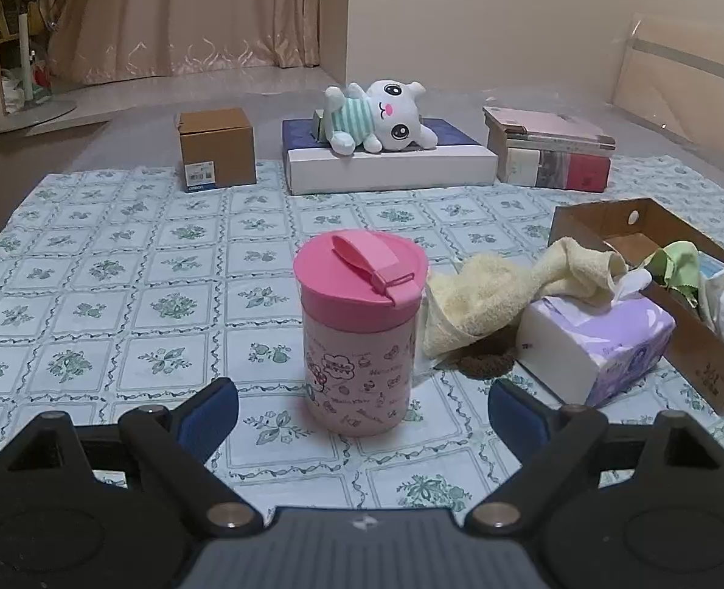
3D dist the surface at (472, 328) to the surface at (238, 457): 0.2 metres
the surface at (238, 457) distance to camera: 0.3 metres
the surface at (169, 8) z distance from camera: 1.7 metres
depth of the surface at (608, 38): 1.5 metres
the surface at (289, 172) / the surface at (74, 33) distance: 1.9 metres
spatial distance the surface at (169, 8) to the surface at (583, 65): 1.9 metres
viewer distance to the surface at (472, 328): 0.4 metres
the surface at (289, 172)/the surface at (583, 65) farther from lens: the surface at (583, 65)
